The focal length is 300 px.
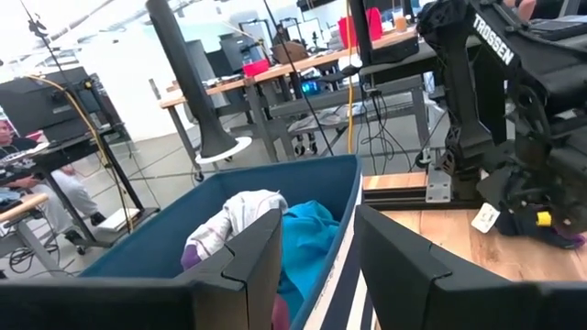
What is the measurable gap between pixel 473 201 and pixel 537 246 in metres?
0.145

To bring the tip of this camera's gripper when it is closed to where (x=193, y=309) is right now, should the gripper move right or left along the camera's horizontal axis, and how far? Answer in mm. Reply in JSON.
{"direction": "left", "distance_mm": 22}

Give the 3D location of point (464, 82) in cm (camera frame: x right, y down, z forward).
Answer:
(31.3, -16.0, 54.7)

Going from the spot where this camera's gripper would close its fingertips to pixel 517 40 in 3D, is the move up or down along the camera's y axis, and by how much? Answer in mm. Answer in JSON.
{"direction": "up", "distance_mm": 187}

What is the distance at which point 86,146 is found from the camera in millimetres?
2513

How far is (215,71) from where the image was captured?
4.149 meters

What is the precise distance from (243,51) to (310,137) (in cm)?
162.5

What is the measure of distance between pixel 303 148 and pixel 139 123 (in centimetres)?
323.4

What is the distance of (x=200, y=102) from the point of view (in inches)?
72.65

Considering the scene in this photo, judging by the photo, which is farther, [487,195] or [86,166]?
[86,166]

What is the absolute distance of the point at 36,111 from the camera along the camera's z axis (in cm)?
222.3

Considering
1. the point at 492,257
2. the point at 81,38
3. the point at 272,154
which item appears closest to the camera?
the point at 492,257

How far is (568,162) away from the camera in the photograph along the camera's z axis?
1.132 feet

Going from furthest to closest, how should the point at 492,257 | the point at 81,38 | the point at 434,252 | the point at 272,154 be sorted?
the point at 81,38
the point at 272,154
the point at 492,257
the point at 434,252

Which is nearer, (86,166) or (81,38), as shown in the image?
(86,166)

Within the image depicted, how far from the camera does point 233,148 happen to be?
6.706ft

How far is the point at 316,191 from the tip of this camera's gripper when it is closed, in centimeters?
32.3

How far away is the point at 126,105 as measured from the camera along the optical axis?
495.9 centimetres

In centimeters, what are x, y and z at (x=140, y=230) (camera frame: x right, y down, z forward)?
(-21.1, 8.5, 40.2)

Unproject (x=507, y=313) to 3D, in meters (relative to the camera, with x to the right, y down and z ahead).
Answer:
(0.030, 0.020, 0.041)

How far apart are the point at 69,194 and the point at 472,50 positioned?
310.5 centimetres

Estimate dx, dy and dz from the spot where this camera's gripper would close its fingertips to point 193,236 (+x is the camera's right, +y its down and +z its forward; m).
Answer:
(-0.131, 0.062, 0.242)

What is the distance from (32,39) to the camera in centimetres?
395.0

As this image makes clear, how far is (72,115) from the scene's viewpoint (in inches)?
95.09

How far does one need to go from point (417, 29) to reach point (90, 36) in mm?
5725

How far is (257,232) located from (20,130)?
289.7 cm

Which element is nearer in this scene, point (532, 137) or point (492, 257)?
point (532, 137)
